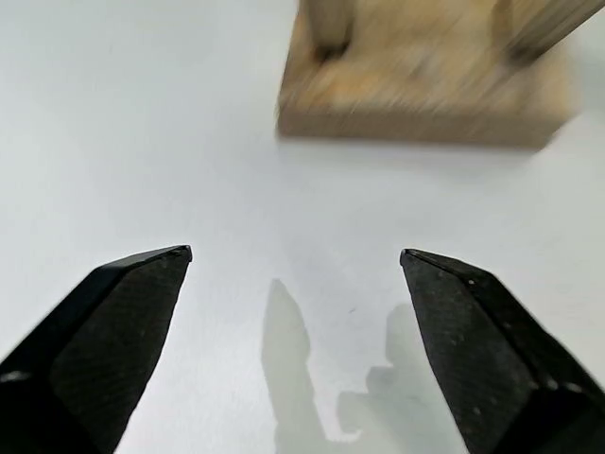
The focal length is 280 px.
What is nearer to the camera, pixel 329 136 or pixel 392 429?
pixel 392 429

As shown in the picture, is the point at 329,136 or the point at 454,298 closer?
the point at 454,298

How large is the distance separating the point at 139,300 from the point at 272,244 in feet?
0.274

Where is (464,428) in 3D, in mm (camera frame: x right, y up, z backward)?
(36, -41, -64)

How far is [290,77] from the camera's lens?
154 millimetres

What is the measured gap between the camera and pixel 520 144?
0.484ft

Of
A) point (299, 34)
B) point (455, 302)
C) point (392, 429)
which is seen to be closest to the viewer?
point (455, 302)

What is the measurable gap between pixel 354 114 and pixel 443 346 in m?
0.120

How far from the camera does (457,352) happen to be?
0.067 metres

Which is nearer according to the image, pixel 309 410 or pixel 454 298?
pixel 454 298

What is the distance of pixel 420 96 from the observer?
0.142m

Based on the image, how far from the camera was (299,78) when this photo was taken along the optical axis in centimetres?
15.3

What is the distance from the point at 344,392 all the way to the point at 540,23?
0.618ft

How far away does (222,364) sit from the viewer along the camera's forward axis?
0.434ft

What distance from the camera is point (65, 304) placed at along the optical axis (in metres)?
0.059

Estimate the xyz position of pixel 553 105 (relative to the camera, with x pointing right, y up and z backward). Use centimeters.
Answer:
(11.7, 6.4, -13.3)

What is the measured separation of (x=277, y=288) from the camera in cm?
14.3

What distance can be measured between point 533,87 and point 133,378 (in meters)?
0.197

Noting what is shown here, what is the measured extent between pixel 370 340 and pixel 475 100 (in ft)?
0.411

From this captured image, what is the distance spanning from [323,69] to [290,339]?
141 millimetres

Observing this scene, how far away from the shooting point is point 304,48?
0.159 m

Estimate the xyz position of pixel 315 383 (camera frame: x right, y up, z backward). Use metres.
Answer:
(0.005, -0.063, -0.129)

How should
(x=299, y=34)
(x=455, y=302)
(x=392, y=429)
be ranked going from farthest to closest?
(x=299, y=34), (x=392, y=429), (x=455, y=302)
